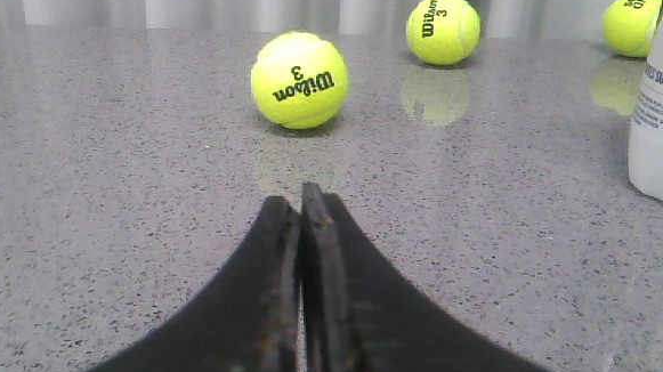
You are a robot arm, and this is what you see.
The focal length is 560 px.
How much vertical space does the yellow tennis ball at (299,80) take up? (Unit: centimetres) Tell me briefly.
It's 6.3 centimetres tall.
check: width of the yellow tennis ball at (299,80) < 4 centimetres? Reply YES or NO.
NO
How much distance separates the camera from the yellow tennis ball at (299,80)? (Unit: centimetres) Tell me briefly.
Close to 36.5 centimetres.
